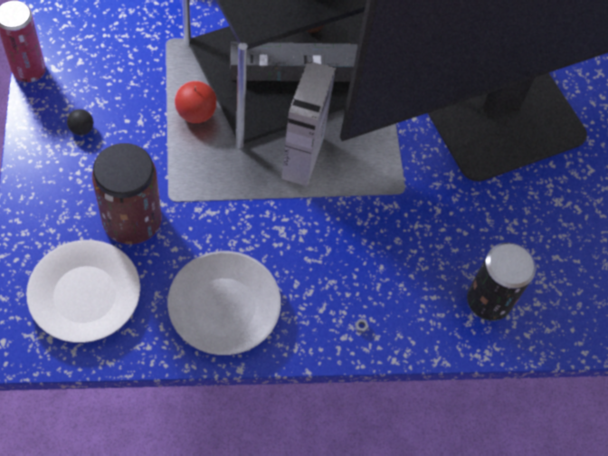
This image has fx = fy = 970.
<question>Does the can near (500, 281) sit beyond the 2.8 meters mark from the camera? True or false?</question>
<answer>False</answer>
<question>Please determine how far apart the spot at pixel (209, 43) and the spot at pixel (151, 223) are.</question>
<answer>About 0.35 meters</answer>
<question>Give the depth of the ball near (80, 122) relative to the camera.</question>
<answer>About 1.43 meters</answer>
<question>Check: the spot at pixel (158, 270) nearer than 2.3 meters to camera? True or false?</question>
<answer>True</answer>
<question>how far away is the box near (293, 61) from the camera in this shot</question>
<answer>About 1.49 meters</answer>
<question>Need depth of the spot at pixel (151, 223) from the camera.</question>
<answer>About 1.35 meters</answer>
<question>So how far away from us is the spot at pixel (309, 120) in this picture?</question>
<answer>About 1.30 meters</answer>
